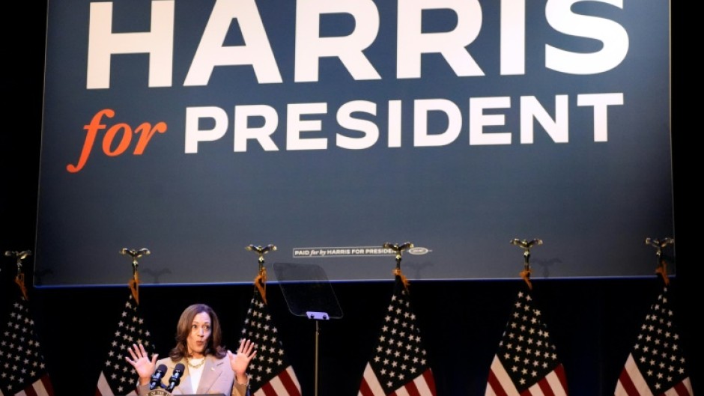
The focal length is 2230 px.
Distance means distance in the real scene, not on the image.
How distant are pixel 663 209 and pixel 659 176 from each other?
23 cm

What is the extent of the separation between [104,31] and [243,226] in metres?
1.83

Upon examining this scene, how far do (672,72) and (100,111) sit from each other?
12.0 feet

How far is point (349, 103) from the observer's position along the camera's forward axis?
544 inches

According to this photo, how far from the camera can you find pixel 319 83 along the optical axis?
13.9m

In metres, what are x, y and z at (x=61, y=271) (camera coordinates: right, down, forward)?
(-1.80, 0.46, 13.83)

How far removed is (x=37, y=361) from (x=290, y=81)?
2347mm

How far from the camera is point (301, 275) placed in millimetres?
12664

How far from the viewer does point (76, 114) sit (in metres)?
14.4

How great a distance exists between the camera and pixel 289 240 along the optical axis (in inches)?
532

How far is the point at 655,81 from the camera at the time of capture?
13.2 meters

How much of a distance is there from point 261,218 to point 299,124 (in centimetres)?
67

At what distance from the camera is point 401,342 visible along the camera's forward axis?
1317 cm

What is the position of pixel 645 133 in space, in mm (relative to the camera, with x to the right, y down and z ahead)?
(1722, -378, 13094)

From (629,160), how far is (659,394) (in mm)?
1457

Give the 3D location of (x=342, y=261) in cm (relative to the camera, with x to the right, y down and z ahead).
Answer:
(-6, 38, 1332)

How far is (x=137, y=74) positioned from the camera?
14336mm

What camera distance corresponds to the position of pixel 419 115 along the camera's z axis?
537 inches
